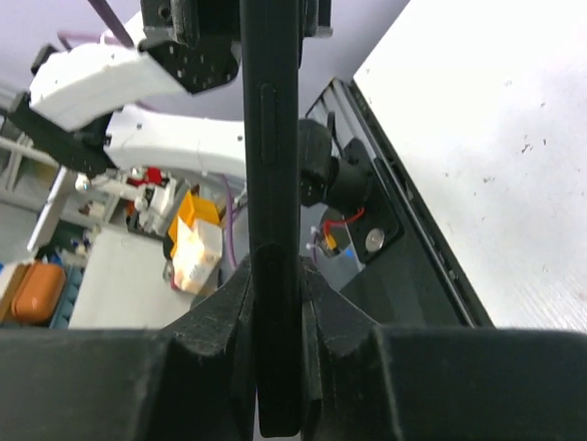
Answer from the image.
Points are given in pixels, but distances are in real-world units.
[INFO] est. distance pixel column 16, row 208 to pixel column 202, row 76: 3134 mm
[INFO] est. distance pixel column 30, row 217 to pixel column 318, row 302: 3319 mm
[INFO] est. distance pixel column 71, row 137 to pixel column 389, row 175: 374 mm
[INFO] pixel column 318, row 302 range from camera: 97 mm
